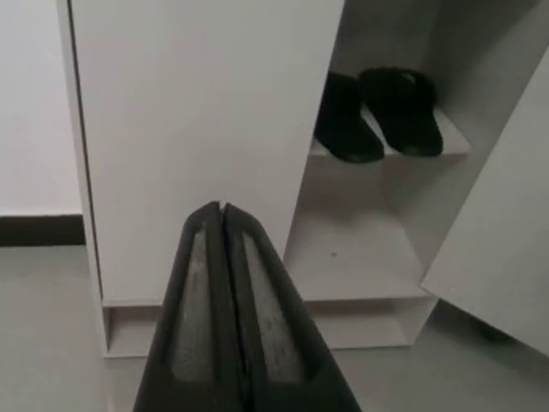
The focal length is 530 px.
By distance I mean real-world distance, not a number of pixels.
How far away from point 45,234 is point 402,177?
65.4 cm

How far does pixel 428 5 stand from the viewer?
846 millimetres

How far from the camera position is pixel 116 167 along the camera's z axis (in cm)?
54.9

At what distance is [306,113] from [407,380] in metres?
0.546

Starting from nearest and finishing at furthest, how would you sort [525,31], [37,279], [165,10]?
[165,10], [525,31], [37,279]

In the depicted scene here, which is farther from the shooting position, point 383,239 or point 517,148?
point 383,239

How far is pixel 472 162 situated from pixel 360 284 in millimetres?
237

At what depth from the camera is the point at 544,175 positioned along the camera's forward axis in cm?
68.2

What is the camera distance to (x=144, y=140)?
53.8 centimetres

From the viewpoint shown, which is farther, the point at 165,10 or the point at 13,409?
the point at 13,409

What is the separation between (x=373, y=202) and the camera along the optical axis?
0.987 meters

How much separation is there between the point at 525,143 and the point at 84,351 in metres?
0.688

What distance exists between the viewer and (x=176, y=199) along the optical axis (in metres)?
0.604

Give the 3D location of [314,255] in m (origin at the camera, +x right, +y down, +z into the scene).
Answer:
(0.060, 0.082, 0.869)

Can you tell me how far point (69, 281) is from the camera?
902mm

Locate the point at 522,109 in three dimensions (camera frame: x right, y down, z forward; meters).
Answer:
(0.272, -0.106, 0.653)

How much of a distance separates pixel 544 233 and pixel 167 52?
1.708 feet

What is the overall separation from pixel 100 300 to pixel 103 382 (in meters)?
0.185

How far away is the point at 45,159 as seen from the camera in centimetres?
84.5

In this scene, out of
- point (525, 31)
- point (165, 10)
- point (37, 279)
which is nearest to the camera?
point (165, 10)

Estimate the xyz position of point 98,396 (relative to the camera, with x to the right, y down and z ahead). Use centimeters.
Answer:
(-27.3, 29.7, 76.2)

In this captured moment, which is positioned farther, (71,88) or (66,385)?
(66,385)

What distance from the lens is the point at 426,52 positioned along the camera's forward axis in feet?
2.897
